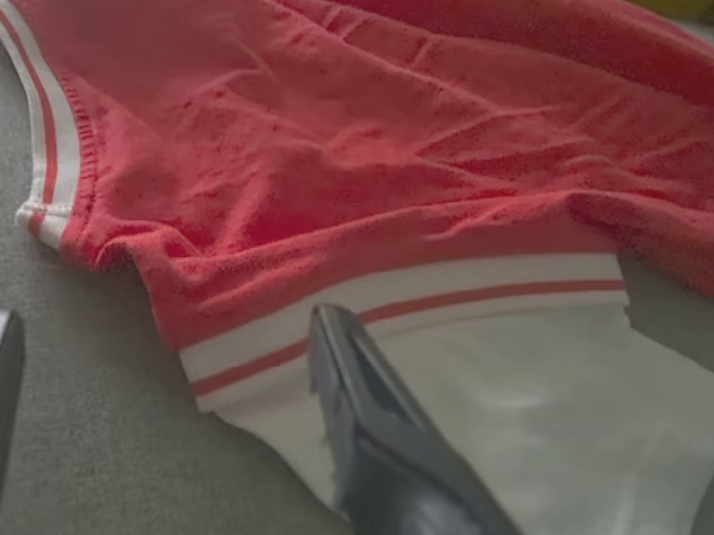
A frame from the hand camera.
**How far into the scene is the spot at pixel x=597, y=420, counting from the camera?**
231 mm

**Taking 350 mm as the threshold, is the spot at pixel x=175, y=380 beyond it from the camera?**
nope

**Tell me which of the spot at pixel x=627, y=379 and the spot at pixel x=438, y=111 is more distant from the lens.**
the spot at pixel x=438, y=111

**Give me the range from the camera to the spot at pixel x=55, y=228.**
183 mm

